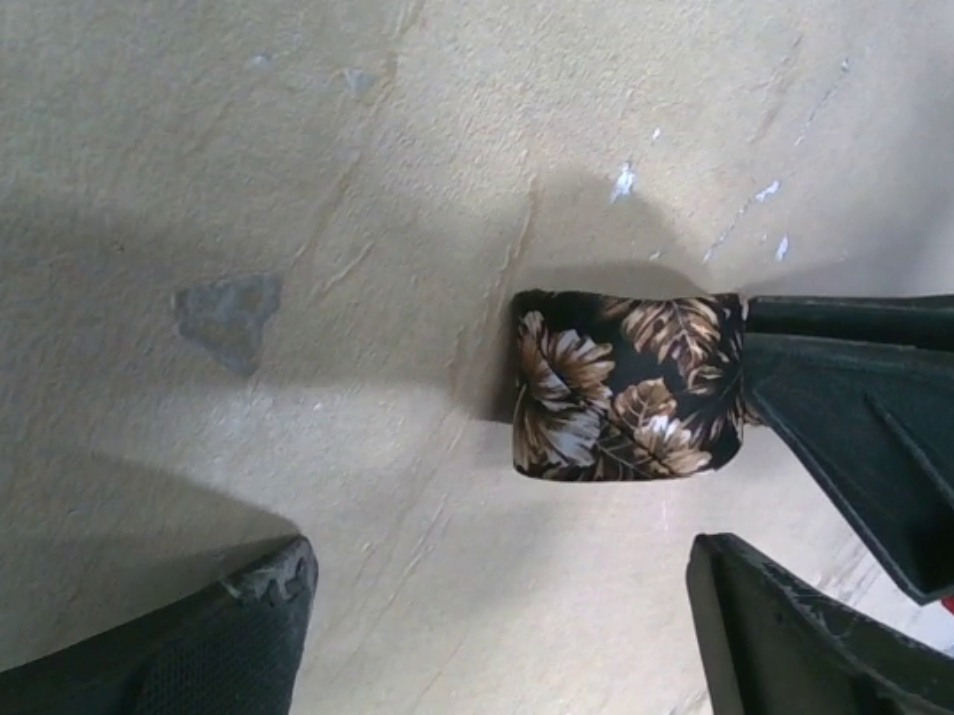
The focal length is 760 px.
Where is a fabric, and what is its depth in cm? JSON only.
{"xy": [630, 411], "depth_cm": 15.1}
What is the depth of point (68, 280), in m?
0.101
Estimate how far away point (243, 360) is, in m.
0.123
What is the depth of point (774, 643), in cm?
11.2
